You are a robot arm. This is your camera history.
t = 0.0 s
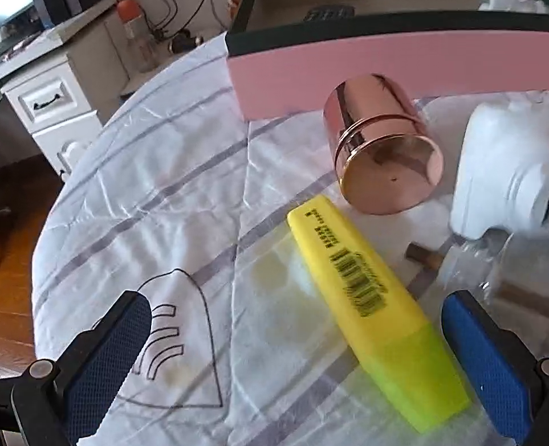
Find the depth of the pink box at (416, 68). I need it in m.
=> About 0.185m
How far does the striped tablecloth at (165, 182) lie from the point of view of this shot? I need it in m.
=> About 0.190m
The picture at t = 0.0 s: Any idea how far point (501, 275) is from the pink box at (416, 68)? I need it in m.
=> About 0.134m
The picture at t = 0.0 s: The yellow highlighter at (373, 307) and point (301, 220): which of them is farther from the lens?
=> Point (301, 220)
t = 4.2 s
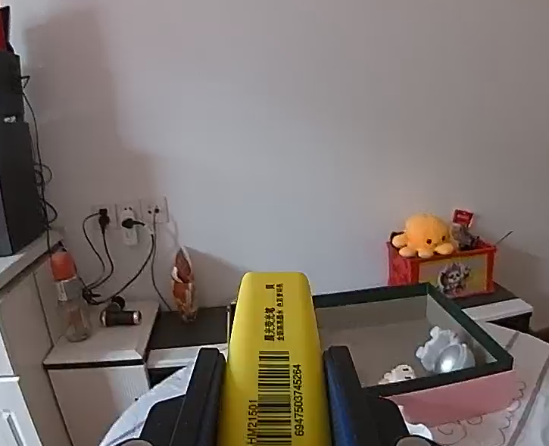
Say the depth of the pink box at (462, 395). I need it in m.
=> About 0.395m
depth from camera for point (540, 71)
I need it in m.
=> About 1.538m
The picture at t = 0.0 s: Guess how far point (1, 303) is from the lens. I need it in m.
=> About 1.110m
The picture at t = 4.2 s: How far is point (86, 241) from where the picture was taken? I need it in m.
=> About 1.449m
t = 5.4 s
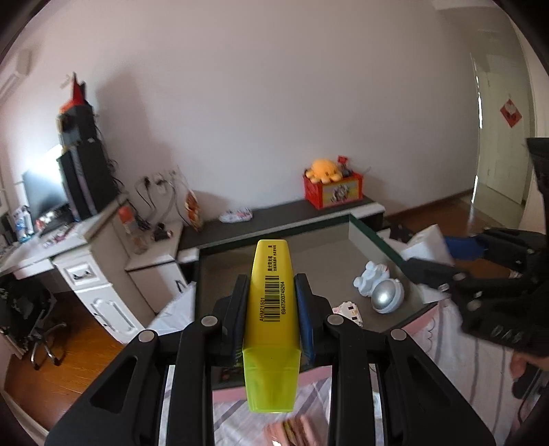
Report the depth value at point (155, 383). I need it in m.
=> About 0.048m
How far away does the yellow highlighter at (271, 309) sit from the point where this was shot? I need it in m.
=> About 0.091m
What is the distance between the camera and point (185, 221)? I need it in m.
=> About 1.227m
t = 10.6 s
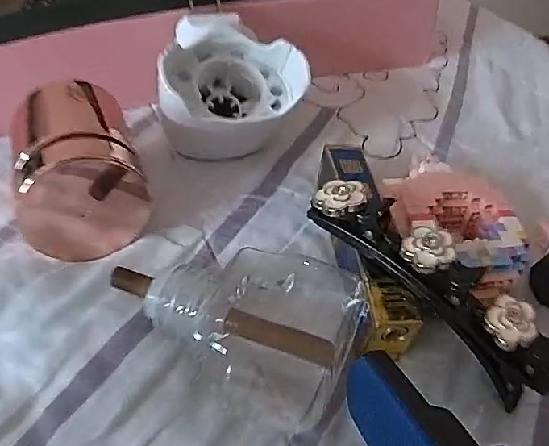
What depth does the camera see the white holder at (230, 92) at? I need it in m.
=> About 0.191m
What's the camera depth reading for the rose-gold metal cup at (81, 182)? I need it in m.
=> About 0.141m
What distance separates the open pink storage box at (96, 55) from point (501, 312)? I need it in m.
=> About 0.186m
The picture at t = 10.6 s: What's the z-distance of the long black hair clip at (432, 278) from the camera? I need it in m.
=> About 0.133m
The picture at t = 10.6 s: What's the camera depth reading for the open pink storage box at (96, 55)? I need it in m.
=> About 0.200m
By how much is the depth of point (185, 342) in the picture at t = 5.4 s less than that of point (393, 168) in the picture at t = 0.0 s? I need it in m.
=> 0.072m
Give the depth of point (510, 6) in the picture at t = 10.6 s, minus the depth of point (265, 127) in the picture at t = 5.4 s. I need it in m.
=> 0.735m
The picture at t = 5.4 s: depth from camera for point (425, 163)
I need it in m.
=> About 1.514m
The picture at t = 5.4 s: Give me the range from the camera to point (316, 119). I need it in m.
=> About 1.159m
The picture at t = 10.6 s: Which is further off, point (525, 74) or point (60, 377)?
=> Point (525, 74)
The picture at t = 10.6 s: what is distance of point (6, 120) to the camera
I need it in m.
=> About 0.202m
